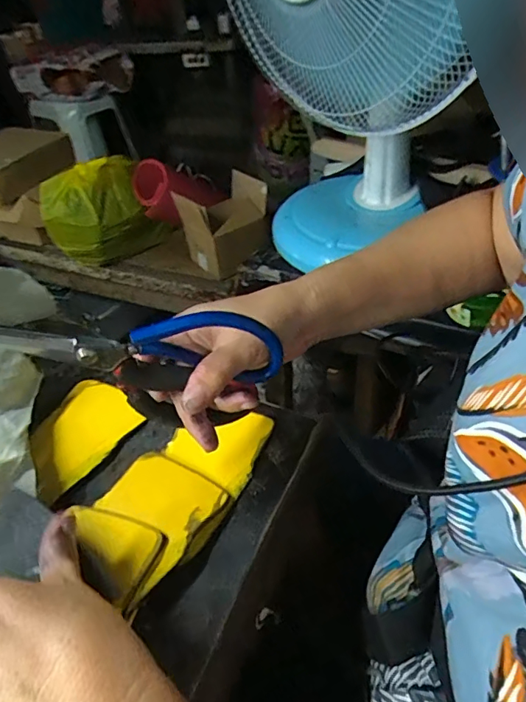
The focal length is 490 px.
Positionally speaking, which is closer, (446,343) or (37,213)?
(446,343)

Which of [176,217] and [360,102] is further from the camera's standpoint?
[176,217]

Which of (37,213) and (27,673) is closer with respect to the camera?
(27,673)

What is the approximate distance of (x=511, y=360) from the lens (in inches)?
10.17

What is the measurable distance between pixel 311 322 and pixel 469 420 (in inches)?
4.77

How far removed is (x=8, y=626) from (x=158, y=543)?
12.2cm

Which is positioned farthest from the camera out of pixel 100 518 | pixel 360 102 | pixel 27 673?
pixel 360 102

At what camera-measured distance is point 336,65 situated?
509 mm

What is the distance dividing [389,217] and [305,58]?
26.5 centimetres

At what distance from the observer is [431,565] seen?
1.123ft

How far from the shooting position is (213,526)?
0.343 metres

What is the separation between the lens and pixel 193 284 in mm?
1076

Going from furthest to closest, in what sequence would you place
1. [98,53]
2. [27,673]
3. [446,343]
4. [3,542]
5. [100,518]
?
1. [98,53]
2. [446,343]
3. [100,518]
4. [3,542]
5. [27,673]

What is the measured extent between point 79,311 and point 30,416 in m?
0.961

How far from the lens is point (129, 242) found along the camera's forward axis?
1.111 metres

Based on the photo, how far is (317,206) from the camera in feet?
2.500

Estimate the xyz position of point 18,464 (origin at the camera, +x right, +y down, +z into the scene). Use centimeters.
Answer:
(-17.8, 8.3, 35.5)

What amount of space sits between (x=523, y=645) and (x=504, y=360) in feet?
0.439

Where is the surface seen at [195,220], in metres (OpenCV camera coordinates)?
(-0.134, -0.260, 0.971)

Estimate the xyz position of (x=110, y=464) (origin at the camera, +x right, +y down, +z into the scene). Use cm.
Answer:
(-12.5, 9.2, 39.8)

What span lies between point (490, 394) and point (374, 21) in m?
0.378

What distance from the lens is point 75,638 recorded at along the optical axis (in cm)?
20.3

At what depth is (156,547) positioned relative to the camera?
320 millimetres
